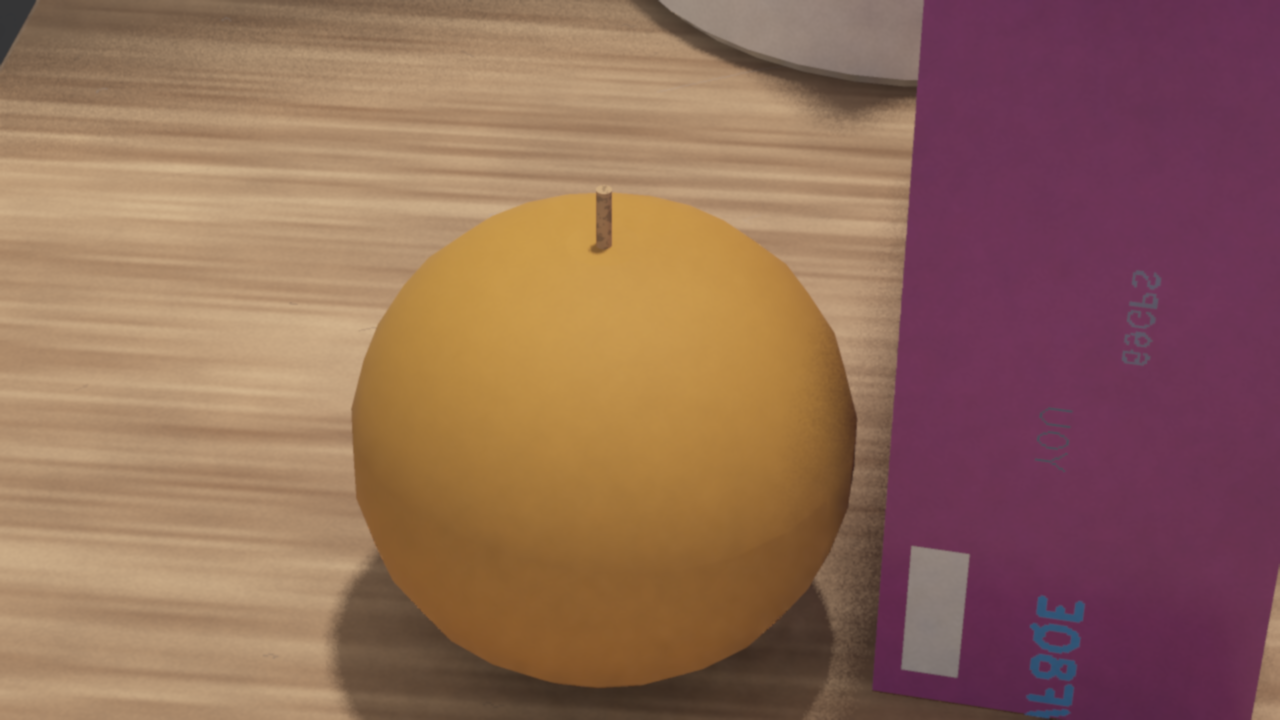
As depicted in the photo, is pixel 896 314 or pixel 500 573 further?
pixel 896 314

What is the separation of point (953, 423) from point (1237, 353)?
0.045m

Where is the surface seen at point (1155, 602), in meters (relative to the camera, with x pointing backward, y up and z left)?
(-0.447, -0.038, -0.081)

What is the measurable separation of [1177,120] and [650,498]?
0.314 feet

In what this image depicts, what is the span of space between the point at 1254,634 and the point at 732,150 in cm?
20.1

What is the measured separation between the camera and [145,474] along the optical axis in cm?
51.8

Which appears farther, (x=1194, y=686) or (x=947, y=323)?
(x=1194, y=686)

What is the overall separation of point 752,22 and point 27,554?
0.217 metres

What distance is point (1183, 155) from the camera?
40.0 cm

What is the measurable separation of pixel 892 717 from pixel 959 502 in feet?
0.144

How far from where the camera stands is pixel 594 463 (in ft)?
1.391

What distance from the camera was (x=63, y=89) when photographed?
62.8 centimetres

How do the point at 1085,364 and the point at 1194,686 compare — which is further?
the point at 1194,686

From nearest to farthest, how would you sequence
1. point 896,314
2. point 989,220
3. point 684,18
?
point 989,220
point 896,314
point 684,18

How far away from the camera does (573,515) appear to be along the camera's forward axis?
1.395ft

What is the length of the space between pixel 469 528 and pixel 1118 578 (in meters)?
0.102

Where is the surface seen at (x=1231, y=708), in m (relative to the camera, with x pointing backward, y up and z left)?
(-0.456, -0.056, -0.095)

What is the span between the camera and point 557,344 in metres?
0.429

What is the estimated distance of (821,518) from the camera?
44.6cm

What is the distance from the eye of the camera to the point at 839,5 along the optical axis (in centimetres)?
62.0

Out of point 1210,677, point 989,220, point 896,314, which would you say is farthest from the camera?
point 896,314

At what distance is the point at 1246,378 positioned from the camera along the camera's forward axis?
41.9cm

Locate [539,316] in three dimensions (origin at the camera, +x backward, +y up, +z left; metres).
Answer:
(-0.432, 0.007, 0.015)
